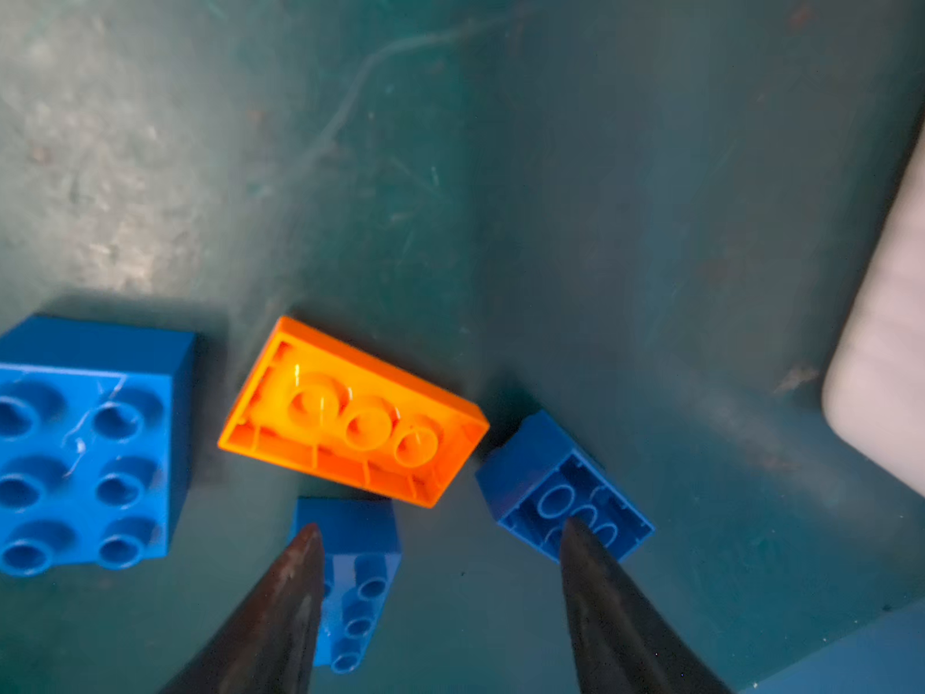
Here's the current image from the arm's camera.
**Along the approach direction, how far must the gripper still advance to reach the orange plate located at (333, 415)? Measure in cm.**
1.6 cm

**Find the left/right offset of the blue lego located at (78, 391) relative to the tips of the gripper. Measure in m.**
Left 0.067 m

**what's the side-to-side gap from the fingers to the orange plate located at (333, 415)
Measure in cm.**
Left 2.4 cm

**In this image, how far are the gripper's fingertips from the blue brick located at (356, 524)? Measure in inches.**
1.4 in

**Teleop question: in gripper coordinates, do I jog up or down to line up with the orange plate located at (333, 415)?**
Up

